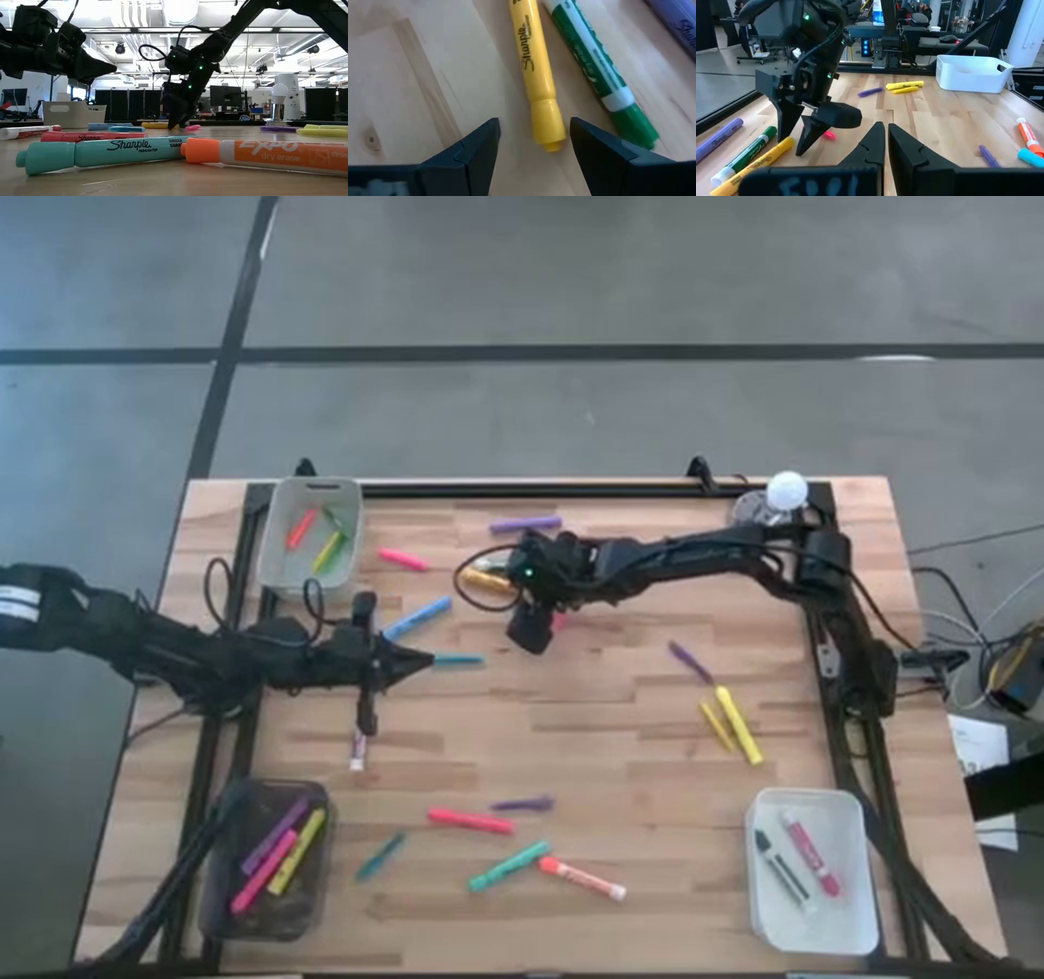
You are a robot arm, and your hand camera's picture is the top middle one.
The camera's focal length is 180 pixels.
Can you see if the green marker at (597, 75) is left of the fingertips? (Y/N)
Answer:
N
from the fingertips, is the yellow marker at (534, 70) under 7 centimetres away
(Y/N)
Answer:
Y
